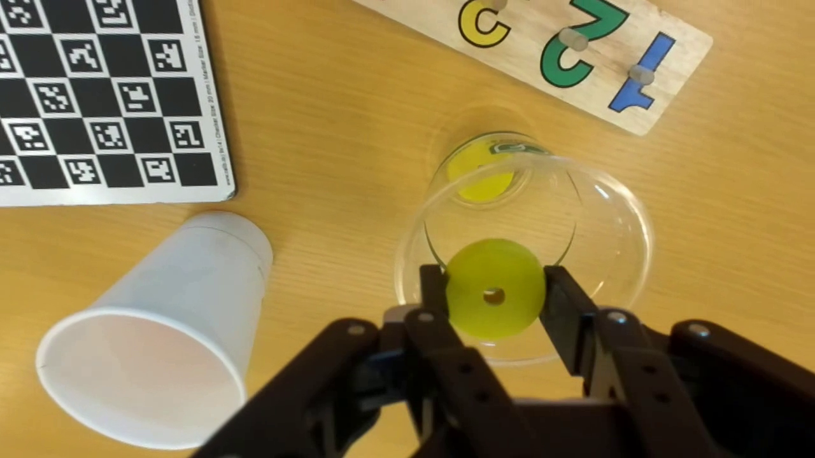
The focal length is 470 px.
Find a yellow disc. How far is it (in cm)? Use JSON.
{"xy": [494, 274], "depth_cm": 16.0}
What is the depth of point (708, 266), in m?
0.305
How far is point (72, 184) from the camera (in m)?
0.257
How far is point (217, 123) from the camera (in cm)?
24.6
